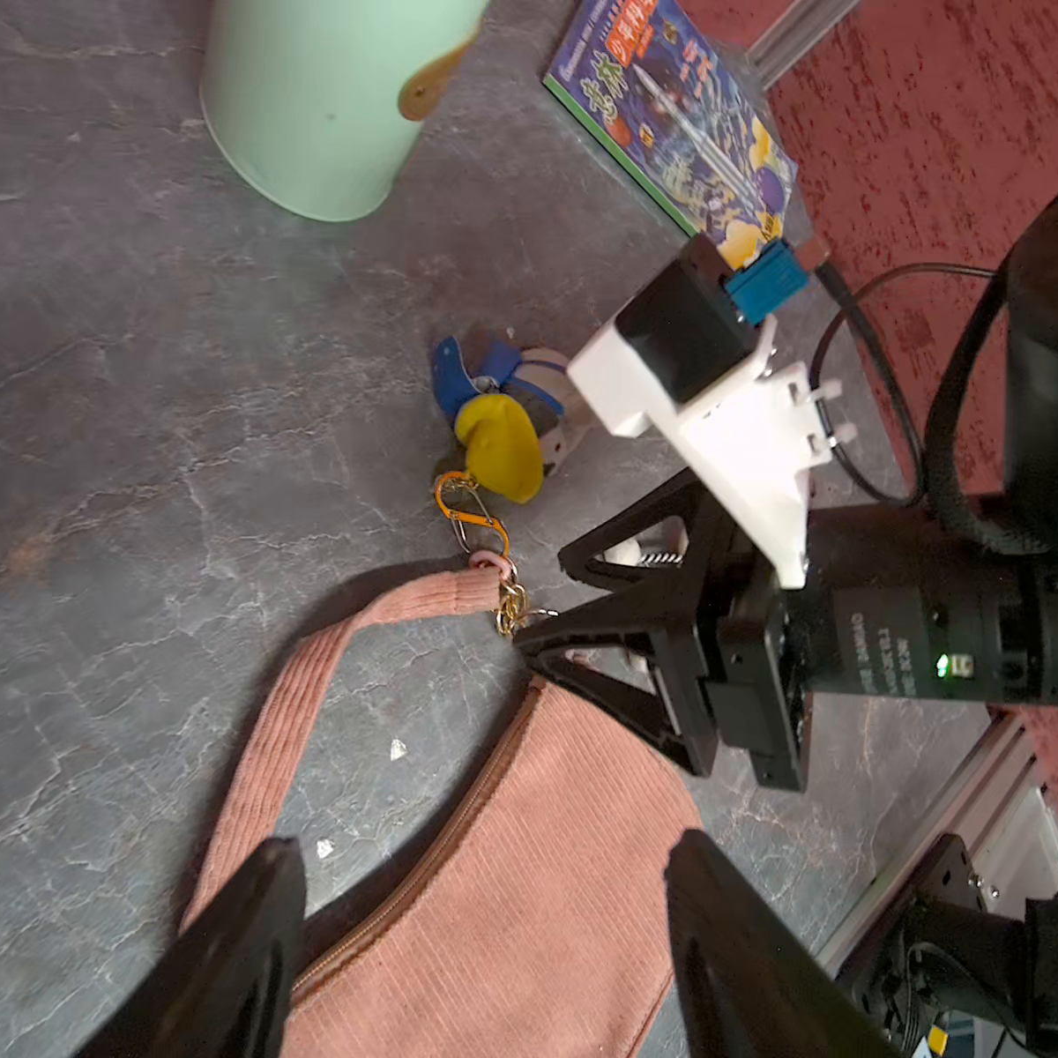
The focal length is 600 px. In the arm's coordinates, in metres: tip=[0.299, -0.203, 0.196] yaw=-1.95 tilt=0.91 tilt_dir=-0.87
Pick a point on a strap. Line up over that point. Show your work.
Strap: pixel (311, 659)
Where the gripper would land: (262, 778)
Gap right in the image ≈ 0.014 m
Gap up in the image ≈ 0.043 m
Image right, in the arm's axes = (cos(yaw), sin(yaw)) = (cos(-1.95), sin(-1.95)) = (-0.370, -0.929)
Image up, in the arm's axes = (-sin(yaw), cos(yaw)) = (0.929, -0.370)
Move = gap right * image right + gap up * image up = 0.014 * (-0.370, -0.929) + 0.043 * (0.929, -0.370) = (0.035, -0.029) m
Goal = tip + move = (0.299, -0.203) + (0.035, -0.029) = (0.334, -0.232) m
Length of the move = sqrt(0.035^2 + (-0.029)^2) = 0.045 m
Lined up before moving (within 0.02 m)? 0.045 >= 0.02, so no
